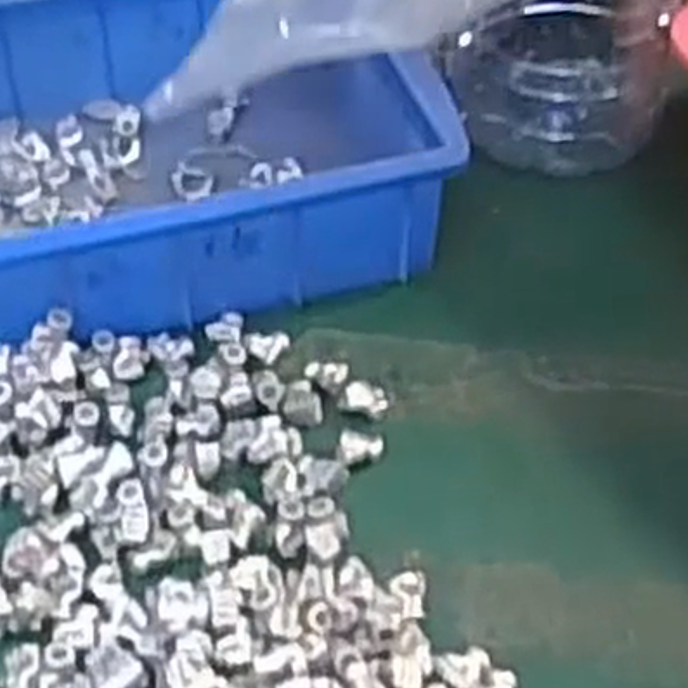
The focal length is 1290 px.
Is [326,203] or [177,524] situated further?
[326,203]

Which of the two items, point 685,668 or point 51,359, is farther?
point 51,359

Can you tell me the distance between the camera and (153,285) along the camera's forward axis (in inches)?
20.38

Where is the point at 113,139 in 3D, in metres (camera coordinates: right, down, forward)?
(-0.110, -0.098, 0.611)

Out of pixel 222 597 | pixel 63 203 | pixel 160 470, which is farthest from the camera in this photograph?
pixel 63 203

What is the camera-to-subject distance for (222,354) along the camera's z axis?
0.519 metres

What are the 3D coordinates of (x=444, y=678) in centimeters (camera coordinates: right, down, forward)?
(3.2, 10.8, 42.8)

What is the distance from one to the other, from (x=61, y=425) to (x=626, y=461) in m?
0.216

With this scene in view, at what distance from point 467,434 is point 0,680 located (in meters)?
0.195

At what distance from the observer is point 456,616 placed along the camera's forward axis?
455 millimetres

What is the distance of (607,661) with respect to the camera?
1.453 ft

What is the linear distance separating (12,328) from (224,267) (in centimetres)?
8.6

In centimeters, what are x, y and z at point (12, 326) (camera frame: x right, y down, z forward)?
(-12.9, -0.7, 50.4)

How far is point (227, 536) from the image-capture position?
18.09 inches

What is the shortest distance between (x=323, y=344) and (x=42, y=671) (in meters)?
0.178

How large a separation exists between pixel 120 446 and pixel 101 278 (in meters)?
0.068

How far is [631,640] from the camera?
450 mm

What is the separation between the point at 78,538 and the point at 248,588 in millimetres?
71

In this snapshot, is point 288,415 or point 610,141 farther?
point 610,141

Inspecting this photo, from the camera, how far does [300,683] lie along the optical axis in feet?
1.317

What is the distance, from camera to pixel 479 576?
1.528 ft

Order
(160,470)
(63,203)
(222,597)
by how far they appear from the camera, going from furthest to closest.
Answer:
(63,203) → (160,470) → (222,597)

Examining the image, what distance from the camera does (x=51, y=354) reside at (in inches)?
19.83
